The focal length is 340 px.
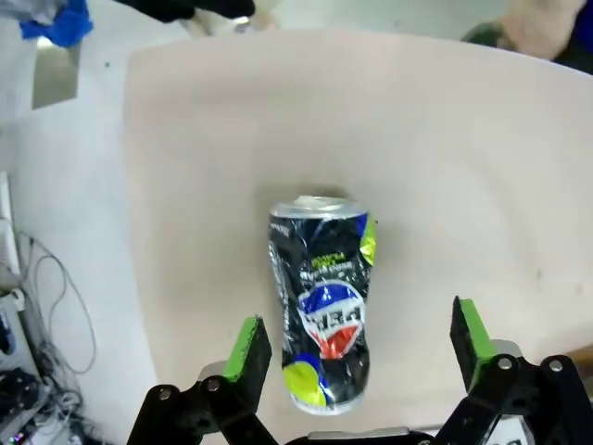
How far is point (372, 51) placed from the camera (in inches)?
7.92

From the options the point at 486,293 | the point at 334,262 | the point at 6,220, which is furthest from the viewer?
the point at 6,220

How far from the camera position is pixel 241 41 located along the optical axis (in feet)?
0.667

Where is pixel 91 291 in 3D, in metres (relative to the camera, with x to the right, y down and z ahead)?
(-0.743, 0.232, 1.047)

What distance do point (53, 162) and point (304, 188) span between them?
3.868 feet

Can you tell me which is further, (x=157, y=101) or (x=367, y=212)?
(x=157, y=101)

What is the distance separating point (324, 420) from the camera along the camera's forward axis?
254mm

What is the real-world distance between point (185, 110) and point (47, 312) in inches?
53.05

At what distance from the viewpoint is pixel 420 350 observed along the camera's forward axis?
0.782 ft

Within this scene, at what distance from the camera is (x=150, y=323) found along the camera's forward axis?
24.3 cm

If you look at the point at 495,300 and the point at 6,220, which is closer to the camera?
the point at 495,300

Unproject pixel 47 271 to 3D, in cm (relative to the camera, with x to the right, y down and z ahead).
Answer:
(-96.3, 16.9, 104.4)

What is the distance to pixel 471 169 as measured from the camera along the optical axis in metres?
0.212

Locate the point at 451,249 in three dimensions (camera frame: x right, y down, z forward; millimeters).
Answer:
(111, 16, 223)

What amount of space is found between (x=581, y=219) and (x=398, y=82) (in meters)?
0.199

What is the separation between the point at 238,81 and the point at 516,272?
0.823ft

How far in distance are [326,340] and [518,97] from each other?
0.222 m

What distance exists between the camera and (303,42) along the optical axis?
0.202 m

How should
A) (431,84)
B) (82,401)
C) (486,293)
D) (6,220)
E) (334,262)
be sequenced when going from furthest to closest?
(82,401)
(6,220)
(486,293)
(431,84)
(334,262)

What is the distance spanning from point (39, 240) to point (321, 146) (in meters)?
1.295

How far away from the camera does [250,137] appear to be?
0.704 ft

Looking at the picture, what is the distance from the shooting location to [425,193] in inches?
8.53

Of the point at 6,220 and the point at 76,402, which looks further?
the point at 76,402
